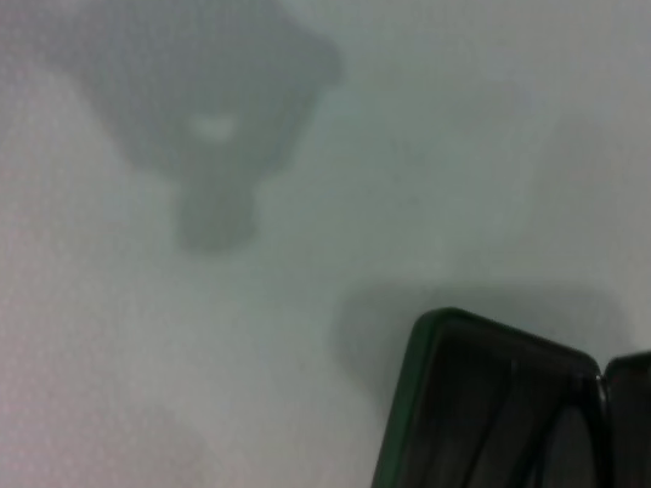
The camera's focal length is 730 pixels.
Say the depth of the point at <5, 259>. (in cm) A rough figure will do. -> 20 cm.
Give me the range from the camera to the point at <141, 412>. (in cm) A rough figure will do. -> 20 cm.
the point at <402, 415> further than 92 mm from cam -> Yes.
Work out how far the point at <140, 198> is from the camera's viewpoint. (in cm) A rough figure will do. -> 21 cm.
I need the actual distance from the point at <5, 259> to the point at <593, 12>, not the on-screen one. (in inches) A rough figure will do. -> 9 in.
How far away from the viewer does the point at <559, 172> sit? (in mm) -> 257 mm.
